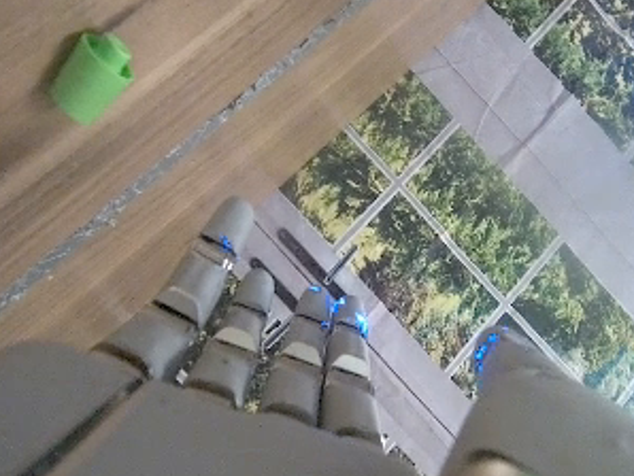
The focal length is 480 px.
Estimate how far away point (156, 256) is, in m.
0.401
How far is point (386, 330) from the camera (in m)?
0.570
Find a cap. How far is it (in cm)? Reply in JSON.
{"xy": [94, 75], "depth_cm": 16.4}
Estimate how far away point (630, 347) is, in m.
0.628
